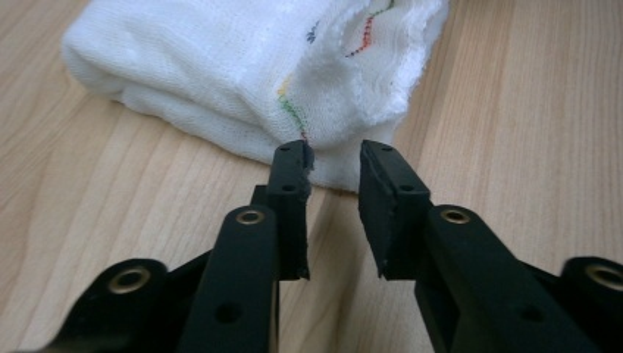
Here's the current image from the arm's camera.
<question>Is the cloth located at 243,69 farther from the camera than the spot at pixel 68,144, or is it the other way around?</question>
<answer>The spot at pixel 68,144 is more distant.</answer>
